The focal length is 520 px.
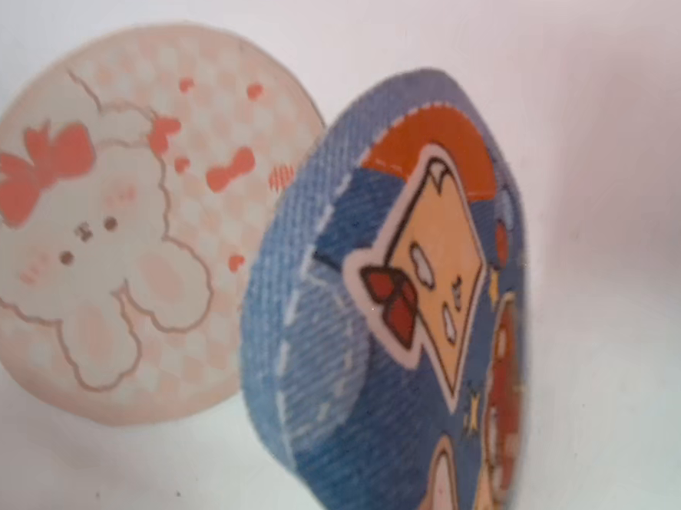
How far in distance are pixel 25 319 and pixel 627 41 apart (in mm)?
306

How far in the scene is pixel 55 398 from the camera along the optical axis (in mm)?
252

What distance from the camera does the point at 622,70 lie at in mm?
229

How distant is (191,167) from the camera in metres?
0.260

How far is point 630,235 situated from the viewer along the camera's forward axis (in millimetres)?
215

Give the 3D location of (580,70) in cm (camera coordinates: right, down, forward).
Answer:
(11.5, -8.3, 23.3)

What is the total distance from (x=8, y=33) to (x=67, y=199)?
9.1cm

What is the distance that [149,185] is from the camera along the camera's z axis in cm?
26.2

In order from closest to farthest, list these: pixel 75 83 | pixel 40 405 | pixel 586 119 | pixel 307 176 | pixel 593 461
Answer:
pixel 307 176 < pixel 593 461 < pixel 586 119 < pixel 40 405 < pixel 75 83

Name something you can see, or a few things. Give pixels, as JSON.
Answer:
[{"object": "blue cartoon coaster", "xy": [386, 320]}]

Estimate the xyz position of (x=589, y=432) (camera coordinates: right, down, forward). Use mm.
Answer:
(106, 70, 205)

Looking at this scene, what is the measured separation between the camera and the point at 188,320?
247 millimetres

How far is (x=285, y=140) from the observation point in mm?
254

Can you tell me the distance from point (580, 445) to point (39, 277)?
25.3 cm

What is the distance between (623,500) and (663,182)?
0.132 meters

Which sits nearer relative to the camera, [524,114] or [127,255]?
[524,114]

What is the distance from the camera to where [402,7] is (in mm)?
255

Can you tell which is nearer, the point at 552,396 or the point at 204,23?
the point at 552,396
